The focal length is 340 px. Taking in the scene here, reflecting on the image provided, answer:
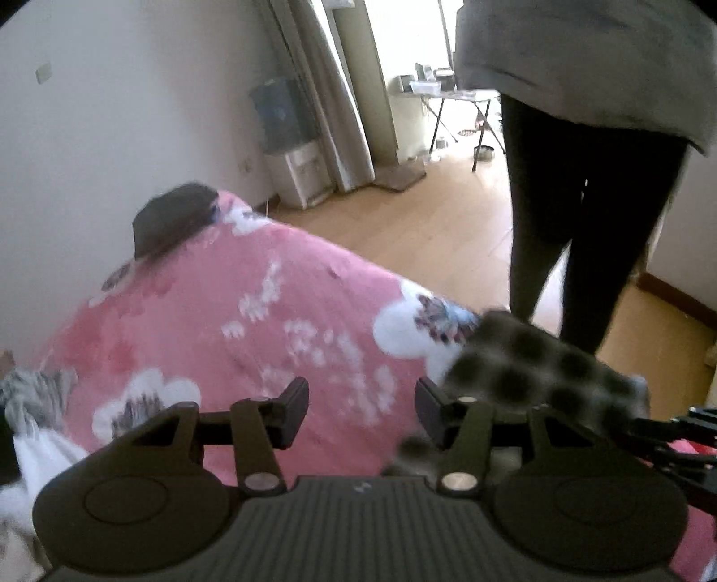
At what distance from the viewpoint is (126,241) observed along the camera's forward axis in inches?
57.48

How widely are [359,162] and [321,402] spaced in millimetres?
1644

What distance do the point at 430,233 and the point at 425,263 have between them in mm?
206

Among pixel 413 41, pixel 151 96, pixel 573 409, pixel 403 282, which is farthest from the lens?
pixel 413 41

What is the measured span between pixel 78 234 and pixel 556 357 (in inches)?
77.03

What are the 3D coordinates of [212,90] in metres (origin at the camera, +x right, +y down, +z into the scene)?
(-0.798, -1.171, 1.391)

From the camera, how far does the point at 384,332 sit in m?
0.463

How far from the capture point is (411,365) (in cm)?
41.8

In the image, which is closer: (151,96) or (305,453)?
(305,453)

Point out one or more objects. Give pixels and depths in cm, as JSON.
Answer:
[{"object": "plaid garment", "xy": [529, 372], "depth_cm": 33.7}]

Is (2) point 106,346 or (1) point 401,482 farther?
(2) point 106,346

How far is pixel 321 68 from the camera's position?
1.351m

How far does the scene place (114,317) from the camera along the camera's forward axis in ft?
2.168

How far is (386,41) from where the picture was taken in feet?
4.742

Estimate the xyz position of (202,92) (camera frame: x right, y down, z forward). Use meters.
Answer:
(-0.838, -1.148, 1.361)

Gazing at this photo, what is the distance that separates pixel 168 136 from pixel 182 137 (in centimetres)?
8.1

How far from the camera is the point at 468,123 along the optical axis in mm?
2167

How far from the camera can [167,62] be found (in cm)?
113.9
